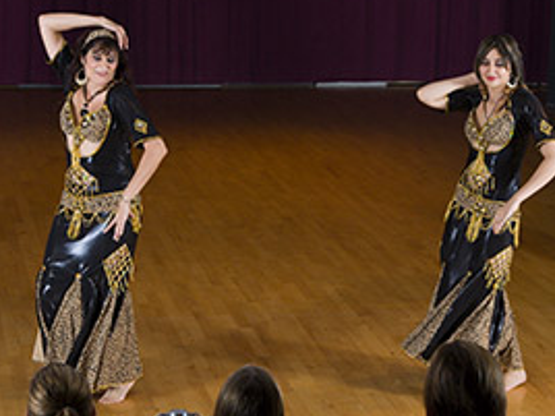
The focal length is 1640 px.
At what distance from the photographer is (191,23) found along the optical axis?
47.8ft

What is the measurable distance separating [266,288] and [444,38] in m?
7.68

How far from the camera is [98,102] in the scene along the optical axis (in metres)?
5.91

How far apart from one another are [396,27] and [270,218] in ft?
19.7

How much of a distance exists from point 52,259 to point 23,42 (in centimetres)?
849

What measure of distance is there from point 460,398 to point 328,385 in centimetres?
289

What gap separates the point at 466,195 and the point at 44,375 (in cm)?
295

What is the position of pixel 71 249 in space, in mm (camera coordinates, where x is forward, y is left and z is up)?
(6047, 756, -152)

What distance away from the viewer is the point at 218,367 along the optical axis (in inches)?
264

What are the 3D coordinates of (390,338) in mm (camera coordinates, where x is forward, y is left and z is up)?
(7134, -492, -568)

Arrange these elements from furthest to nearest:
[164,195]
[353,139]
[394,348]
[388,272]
[353,139], [164,195], [388,272], [394,348]

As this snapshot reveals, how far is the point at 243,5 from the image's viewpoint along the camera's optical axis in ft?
48.2

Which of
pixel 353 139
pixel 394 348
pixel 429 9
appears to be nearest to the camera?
pixel 394 348

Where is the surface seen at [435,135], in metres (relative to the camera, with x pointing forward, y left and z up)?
(12.37, -1.20, 0.55)

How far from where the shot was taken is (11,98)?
45.0 feet

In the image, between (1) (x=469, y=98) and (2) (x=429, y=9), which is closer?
(1) (x=469, y=98)

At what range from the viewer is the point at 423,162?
1124cm

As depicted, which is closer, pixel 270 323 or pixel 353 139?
pixel 270 323

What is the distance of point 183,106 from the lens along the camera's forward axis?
13539 mm

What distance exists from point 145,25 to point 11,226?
18.6 ft

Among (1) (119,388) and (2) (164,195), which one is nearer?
(1) (119,388)

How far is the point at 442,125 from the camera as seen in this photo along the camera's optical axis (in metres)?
12.9

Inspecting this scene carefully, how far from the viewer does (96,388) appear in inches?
243
